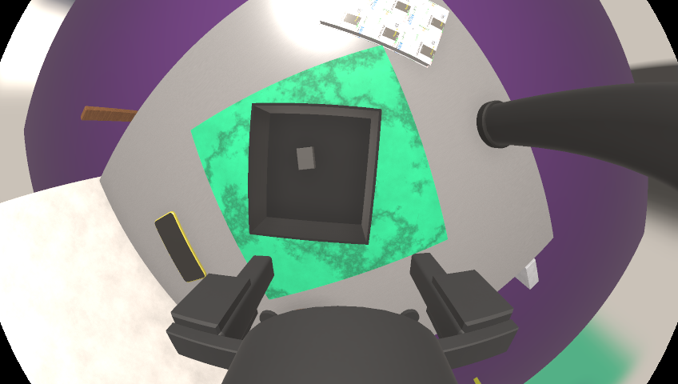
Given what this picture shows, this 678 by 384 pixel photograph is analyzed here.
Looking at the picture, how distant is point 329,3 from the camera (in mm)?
293

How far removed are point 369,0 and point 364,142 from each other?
0.860 feet

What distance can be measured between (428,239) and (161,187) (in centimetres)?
54.9

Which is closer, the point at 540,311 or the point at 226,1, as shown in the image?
the point at 226,1

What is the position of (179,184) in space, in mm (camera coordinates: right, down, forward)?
(-317, -15, 372)

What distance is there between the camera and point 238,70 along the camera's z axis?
0.33 meters

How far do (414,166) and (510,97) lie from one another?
1323mm

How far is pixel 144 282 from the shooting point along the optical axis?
380mm

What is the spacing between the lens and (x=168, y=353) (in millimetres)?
316

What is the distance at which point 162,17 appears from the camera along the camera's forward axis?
3.075 feet

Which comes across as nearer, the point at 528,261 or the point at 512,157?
the point at 512,157

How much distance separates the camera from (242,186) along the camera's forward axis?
371 millimetres

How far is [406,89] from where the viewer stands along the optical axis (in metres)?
0.34

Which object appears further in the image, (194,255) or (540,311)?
(540,311)

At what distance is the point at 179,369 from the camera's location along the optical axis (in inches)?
12.20

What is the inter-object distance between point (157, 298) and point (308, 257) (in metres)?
0.42

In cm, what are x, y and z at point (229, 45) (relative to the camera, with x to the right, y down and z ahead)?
(-20.3, -27.1, 32.1)
